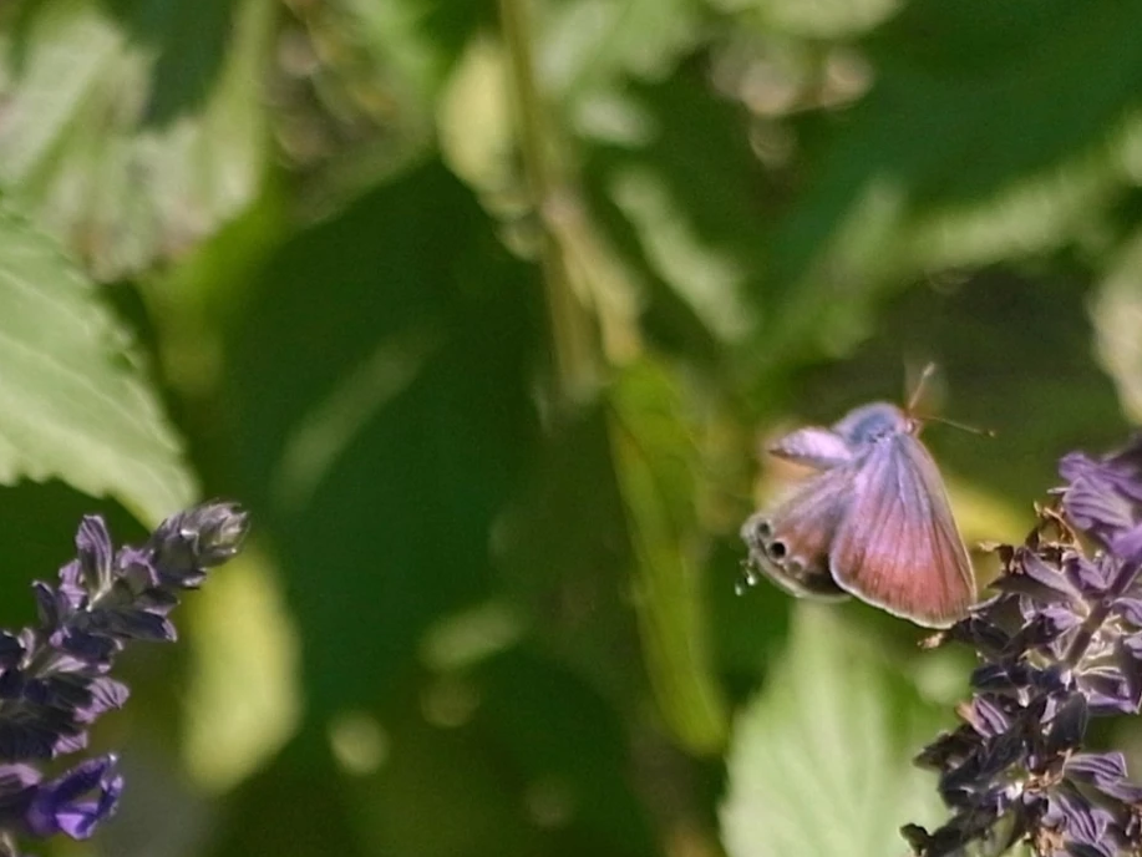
[INFO] the butterfly at <867, 521> span across: 2 centimeters.
[INFO] the clump of purple blossoms at <1097, 664> depth value: 34 centimeters.
